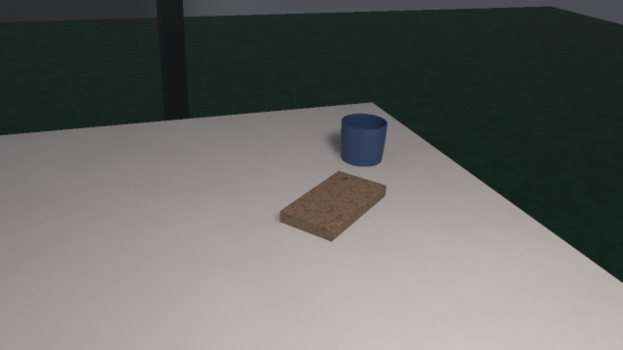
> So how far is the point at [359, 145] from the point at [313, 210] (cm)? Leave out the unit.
14.6
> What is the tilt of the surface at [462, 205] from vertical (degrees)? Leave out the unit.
90
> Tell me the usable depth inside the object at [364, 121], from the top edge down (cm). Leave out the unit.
4.6
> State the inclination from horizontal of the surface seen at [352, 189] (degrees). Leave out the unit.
0
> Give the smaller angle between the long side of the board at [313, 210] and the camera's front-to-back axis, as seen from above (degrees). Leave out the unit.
32
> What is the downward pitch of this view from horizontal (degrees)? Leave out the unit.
26
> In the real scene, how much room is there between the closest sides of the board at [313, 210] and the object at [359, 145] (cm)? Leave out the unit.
4.7
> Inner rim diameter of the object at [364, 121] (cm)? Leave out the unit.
5.4
